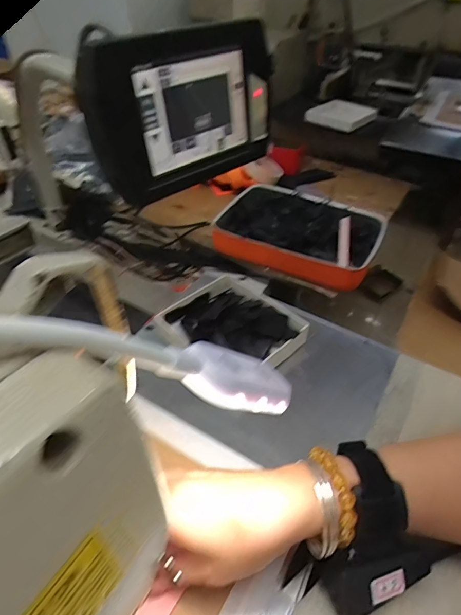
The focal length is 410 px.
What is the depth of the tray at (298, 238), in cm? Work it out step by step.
Edges: (222, 211), (372, 261)
Physical size ≈ 28.1 cm
Apparent size = √((372 - 222)² + (261 - 211)²) = 158 px
Depth = focal length × physical size / apparent size = 410 × 28.1 / 158 = 72.9 cm
